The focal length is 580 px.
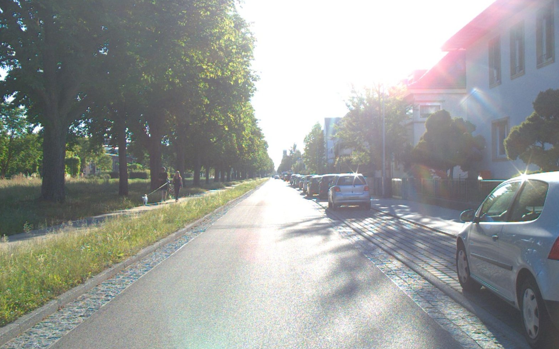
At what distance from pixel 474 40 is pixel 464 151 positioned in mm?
5665

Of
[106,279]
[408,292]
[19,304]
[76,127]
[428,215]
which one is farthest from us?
[76,127]

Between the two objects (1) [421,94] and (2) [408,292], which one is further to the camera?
(1) [421,94]

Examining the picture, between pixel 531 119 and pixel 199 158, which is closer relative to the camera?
pixel 531 119

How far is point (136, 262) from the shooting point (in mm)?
10479

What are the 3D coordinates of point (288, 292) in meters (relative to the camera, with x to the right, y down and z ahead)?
(0.11, 1.43, 7.36)

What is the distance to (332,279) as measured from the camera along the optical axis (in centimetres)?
839

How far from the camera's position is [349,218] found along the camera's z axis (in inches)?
813

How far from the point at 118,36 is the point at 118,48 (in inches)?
22.7

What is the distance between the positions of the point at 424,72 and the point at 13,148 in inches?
2022

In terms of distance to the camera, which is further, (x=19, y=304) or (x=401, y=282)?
(x=401, y=282)

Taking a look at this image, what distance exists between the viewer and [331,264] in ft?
31.7

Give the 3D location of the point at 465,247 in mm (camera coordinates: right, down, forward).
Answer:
(2464, 929, 7641)

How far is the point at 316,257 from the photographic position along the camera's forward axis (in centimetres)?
1057

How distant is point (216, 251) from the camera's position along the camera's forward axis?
11.6 metres

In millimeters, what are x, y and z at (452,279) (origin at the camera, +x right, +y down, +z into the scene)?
(2470, 1428, 8230)

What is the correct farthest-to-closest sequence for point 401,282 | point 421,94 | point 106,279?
1. point 421,94
2. point 106,279
3. point 401,282

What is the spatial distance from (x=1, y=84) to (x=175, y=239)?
10.0 m

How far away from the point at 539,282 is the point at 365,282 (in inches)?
133

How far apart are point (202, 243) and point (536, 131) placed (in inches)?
387

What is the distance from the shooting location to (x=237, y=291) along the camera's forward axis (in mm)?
7527

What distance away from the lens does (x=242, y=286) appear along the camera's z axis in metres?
7.72

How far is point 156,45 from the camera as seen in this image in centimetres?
1999
